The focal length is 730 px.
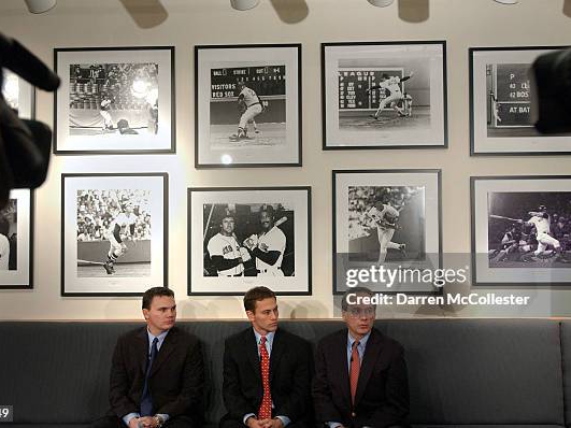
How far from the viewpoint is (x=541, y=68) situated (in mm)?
1203

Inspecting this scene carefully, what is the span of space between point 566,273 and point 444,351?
3.13 ft

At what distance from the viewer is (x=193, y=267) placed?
15.3 feet

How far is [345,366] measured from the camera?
4.06 meters

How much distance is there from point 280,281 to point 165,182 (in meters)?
0.98

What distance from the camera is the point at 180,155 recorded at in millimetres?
4709

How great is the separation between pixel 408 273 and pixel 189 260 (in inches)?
54.6

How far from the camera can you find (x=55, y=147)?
4727 mm

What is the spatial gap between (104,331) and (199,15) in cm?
210

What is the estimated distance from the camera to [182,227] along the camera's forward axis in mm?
4686

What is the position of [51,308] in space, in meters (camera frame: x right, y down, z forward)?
(-1.52, 0.61, 4.70)

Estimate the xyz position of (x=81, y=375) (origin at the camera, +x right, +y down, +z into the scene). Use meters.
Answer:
(-1.23, 0.98, 4.38)

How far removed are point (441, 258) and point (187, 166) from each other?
172 cm

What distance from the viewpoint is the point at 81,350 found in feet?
14.5

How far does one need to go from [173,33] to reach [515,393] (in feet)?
10.1

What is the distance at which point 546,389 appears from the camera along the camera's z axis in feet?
14.0

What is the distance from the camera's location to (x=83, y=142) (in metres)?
4.72

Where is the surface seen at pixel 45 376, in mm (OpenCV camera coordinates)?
(-1452, 986, 4400)
